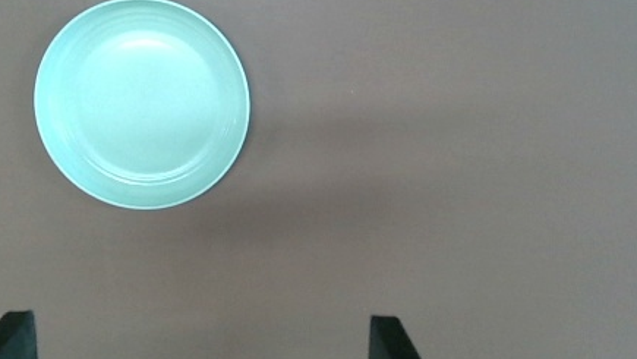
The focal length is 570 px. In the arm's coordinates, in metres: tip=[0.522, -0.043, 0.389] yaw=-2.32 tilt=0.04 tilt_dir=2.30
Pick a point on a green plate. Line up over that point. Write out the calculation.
Green plate: at (141, 101)
Spot straight below the gripper: (231, 124)
Offset right in the image ≈ -0.085 m
Offset up in the image ≈ 0.021 m
Image right, in the arm's axes = (cos(yaw), sin(yaw)) = (cos(-2.32), sin(-2.32)) = (-0.681, -0.732)
Image up, in the arm's axes = (-sin(yaw), cos(yaw)) = (0.732, -0.681)
Move = offset right × image right + offset up × image up = -0.085 × (-0.681, -0.732) + 0.021 × (0.732, -0.681) = (0.073, 0.048) m
Target = tip + move = (0.522, -0.043) + (0.073, 0.048) = (0.595, 0.005) m
Length of the move = √(0.073² + 0.048²) = 0.087 m
Already lined up (within 0.02 m)? 0.087 ≥ 0.02, so no
